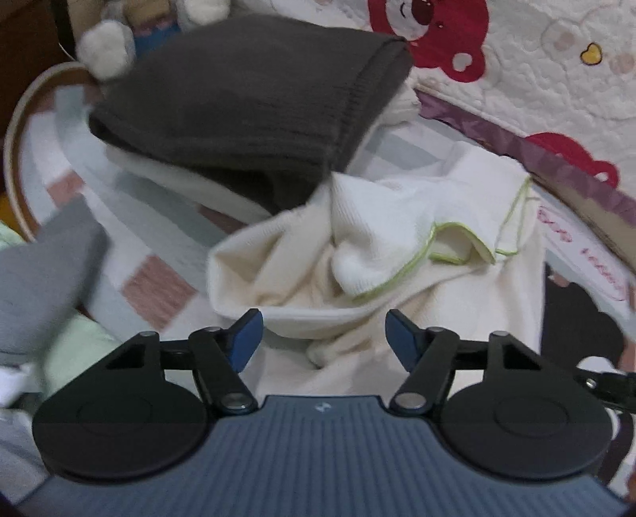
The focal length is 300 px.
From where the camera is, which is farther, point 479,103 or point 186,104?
point 479,103

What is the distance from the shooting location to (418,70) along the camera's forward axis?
0.398 meters

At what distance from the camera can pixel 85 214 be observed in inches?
11.31

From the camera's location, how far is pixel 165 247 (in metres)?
0.289

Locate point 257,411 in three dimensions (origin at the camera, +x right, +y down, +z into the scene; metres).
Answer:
(-0.015, 0.035, 0.062)

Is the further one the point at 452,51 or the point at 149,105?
the point at 452,51

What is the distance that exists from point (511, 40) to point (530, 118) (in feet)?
0.407

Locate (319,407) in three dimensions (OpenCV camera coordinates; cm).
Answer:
(-0.1, 3.4, 6.3)

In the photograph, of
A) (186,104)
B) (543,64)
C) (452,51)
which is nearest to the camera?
(186,104)

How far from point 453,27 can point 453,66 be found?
0.066m

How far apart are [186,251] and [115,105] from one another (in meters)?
0.177

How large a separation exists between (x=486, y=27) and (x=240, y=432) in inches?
19.74

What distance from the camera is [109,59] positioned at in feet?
1.205

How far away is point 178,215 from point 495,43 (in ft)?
1.595

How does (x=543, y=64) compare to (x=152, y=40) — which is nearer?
(x=543, y=64)

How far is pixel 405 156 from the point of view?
42.5 centimetres

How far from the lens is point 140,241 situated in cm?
28.7

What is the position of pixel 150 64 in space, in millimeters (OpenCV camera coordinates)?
(-196, -222, 245)

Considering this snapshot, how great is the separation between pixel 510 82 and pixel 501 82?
1.5 centimetres

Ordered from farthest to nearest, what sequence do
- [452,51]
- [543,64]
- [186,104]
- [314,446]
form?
1. [452,51]
2. [543,64]
3. [186,104]
4. [314,446]

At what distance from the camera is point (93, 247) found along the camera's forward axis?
0.268 meters

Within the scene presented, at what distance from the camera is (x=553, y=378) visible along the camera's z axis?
0.060 meters

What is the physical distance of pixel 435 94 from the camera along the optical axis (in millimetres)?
411
